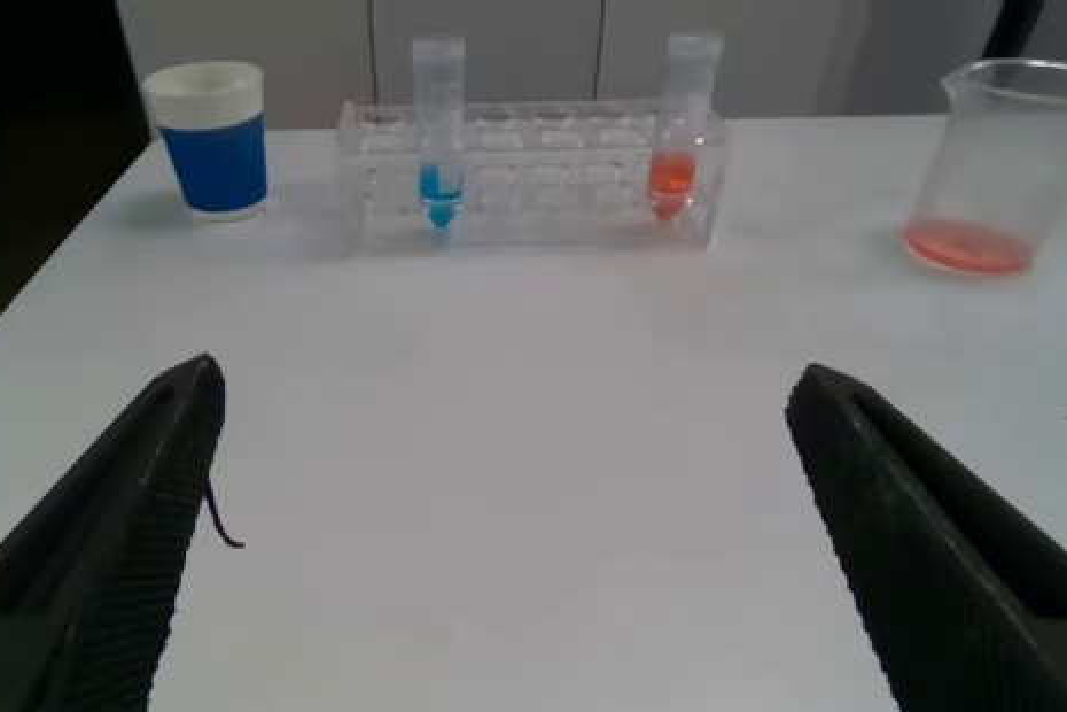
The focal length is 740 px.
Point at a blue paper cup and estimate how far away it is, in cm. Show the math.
Position in the image: (207, 102)
Endpoints: (202, 62), (208, 219)
Size in the image = sqrt((208 - 202)**2 + (219 - 62)**2) = 157 px
Real size ~ 10.7 cm
Distance = focal length * real size / size in the image = 740 * 10.7 / 157 = 50.4 cm
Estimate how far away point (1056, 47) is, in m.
1.44
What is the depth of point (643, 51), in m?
1.24
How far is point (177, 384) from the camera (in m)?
0.10
